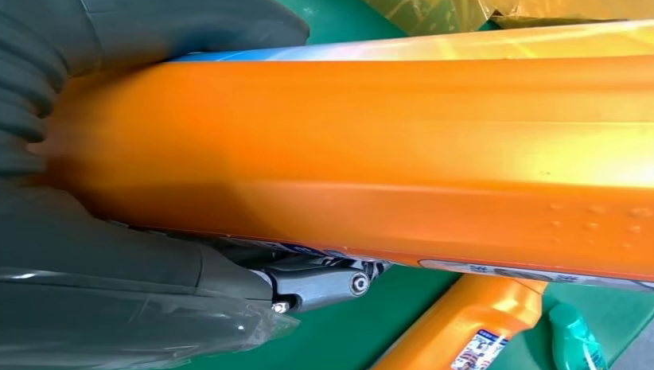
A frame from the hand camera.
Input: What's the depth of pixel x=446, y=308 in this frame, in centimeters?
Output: 23.0 centimeters, roughly.
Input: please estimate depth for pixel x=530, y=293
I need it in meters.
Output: Depth: 0.231 meters.
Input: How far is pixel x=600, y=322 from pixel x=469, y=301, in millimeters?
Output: Straight line: 213 millimeters.
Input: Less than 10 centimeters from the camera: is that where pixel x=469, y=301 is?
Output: Nope
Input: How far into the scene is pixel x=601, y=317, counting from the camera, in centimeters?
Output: Its depth is about 33.3 centimeters.
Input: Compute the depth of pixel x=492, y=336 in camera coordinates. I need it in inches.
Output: I'd estimate 9.2 inches.
